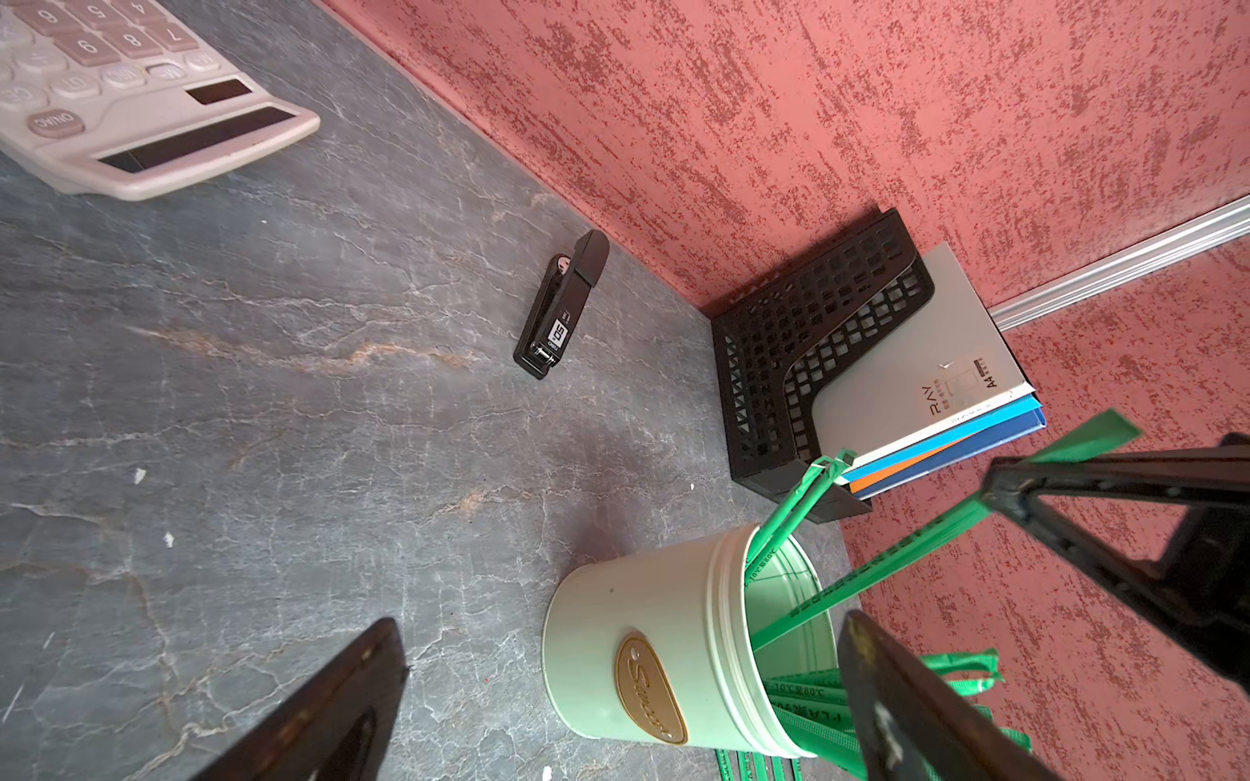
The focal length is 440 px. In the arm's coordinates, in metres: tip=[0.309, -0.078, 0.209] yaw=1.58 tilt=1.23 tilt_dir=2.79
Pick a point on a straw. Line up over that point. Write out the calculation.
Straw: at (1104, 432)
Spot straight below the gripper: (322, 679)
Offset right in the picture ≈ 0.147 m
Offset up in the picture ≈ 0.066 m
Picture right, in the arm's axes = (cos(yaw), sin(yaw)) = (cos(1.58), sin(1.58)) = (-0.009, 1.000)
Picture up, in the arm's axes = (-sin(yaw), cos(yaw)) = (-1.000, -0.009)
Move = offset right × picture right + offset up × picture up = 0.147 × (-0.009, 1.000) + 0.066 × (-1.000, -0.009) = (-0.067, 0.146) m
New position = tip + move = (0.309, -0.078) + (-0.067, 0.146) = (0.242, 0.068) m
Distance to move = √((-0.067)² + 0.146²) = 0.161 m
Lined up to begin with (within 0.02 m)? 0.161 ≥ 0.02, so no
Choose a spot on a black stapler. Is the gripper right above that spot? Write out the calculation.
Black stapler: at (575, 272)
Spot straight below the gripper: (322, 679)
Offset right in the picture ≈ 0.088 m
Offset up in the picture ≈ 0.294 m
Picture right, in the arm's axes = (cos(yaw), sin(yaw)) = (cos(1.58), sin(1.58)) = (-0.009, 1.000)
Picture up, in the arm's axes = (-sin(yaw), cos(yaw)) = (-1.000, -0.009)
Move = offset right × picture right + offset up × picture up = 0.088 × (-0.009, 1.000) + 0.294 × (-1.000, -0.009) = (-0.295, 0.085) m
New position = tip + move = (0.309, -0.078) + (-0.295, 0.085) = (0.014, 0.007) m
Distance to move = √((-0.295)² + 0.085²) = 0.307 m
Lined up (within 0.02 m)? 0.307 ≥ 0.02, so no
